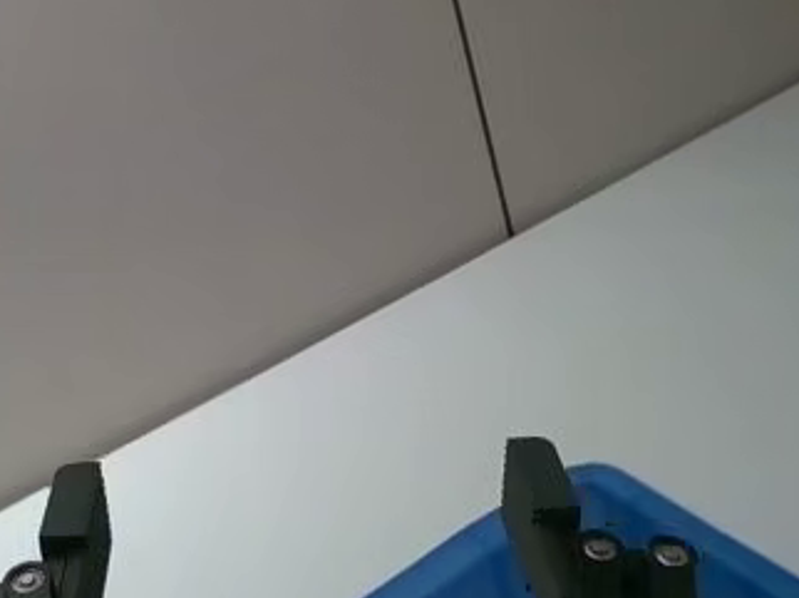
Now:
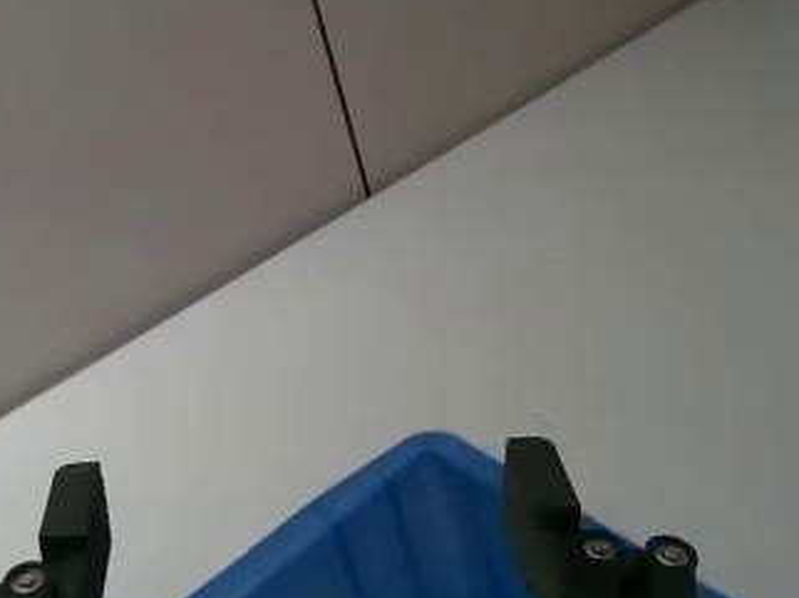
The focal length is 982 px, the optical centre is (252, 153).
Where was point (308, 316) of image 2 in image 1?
[451, 351]
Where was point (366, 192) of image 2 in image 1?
[509, 231]
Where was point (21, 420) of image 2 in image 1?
[161, 438]
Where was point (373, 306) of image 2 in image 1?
[518, 345]
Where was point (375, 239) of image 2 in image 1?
[519, 278]
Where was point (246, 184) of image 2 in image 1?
[389, 217]
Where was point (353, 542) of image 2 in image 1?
[513, 572]
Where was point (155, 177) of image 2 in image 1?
[300, 205]
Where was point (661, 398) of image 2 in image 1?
out of view
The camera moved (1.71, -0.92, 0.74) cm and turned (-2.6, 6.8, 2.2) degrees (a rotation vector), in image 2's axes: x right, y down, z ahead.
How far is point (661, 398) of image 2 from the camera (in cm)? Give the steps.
Match in image 1: out of view, so can't triangulate
Depth ≈ 41.1 cm
